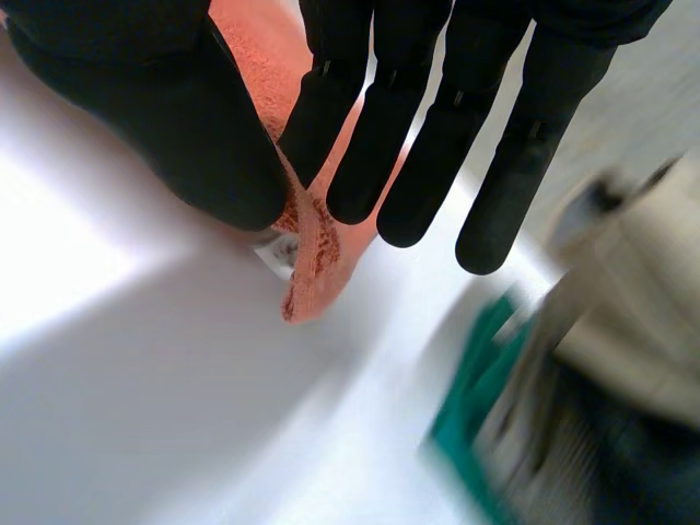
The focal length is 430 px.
Check which of the spot at pixel (434, 252) and the small white label is farther from the camera.
=> the spot at pixel (434, 252)
Need depth of the spot at pixel (401, 432) from the camera.
=> 22.6 cm
Which one is more in the foreground, the spot at pixel (173, 373) or the spot at pixel (76, 461)?
=> the spot at pixel (76, 461)
